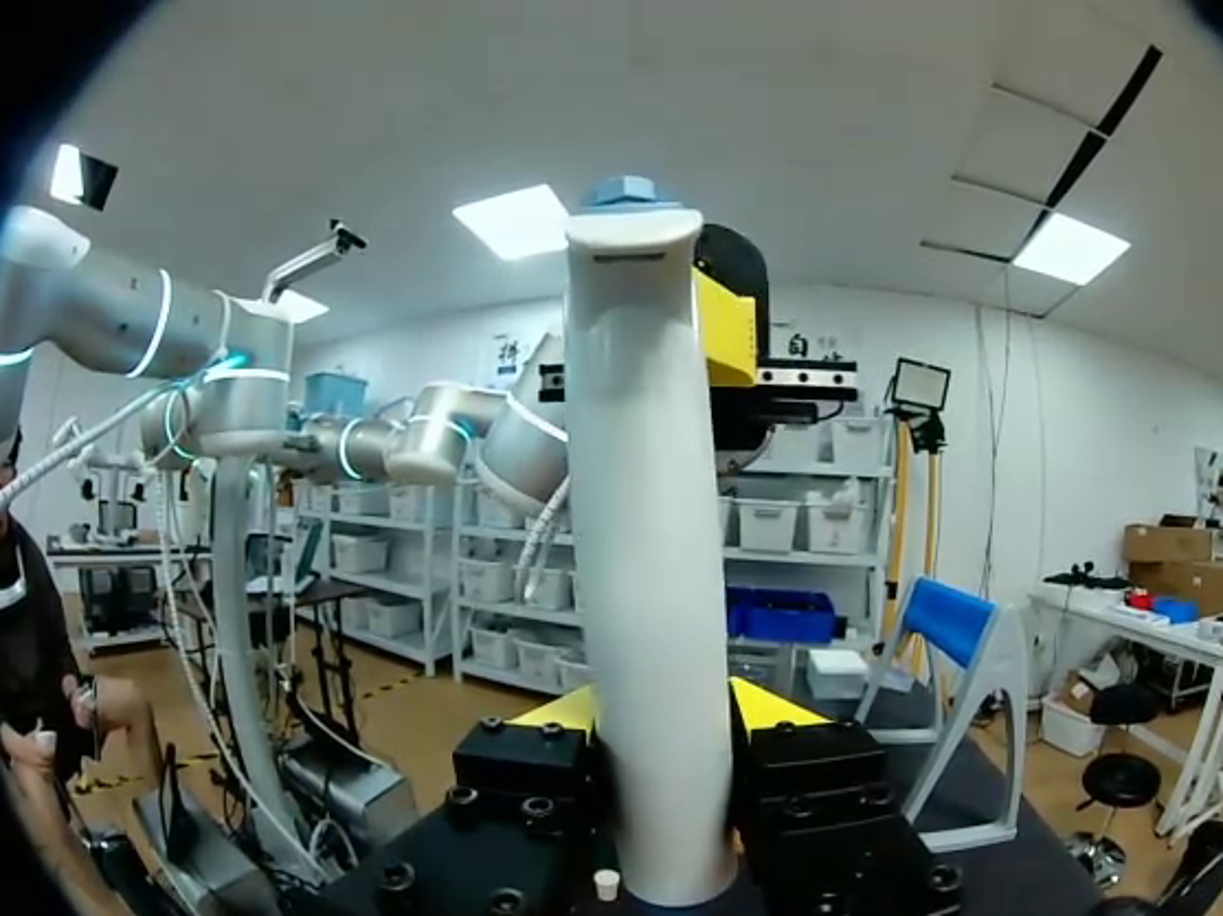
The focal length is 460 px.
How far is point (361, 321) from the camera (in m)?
3.199
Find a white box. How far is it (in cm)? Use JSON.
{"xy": [767, 521], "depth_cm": 206.2}
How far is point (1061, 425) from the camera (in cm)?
228.4
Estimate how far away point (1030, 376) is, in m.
2.341
